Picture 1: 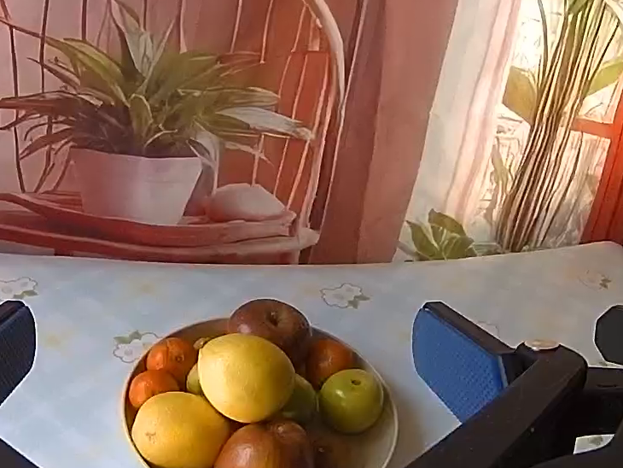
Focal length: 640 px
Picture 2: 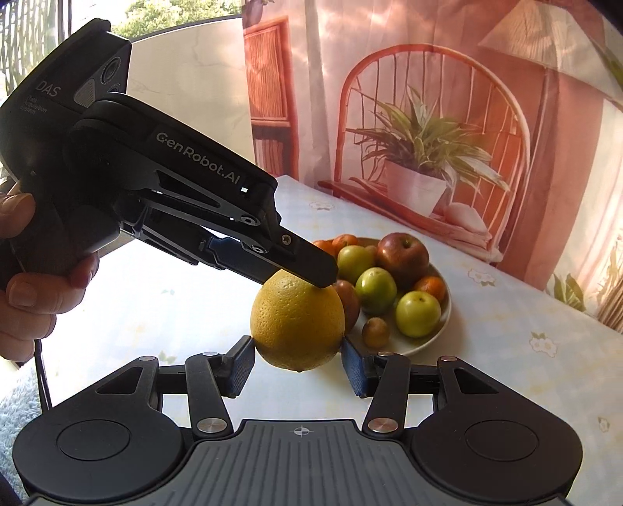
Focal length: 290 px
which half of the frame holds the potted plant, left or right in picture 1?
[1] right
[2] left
2

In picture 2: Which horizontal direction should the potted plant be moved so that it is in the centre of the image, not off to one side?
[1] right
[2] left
2

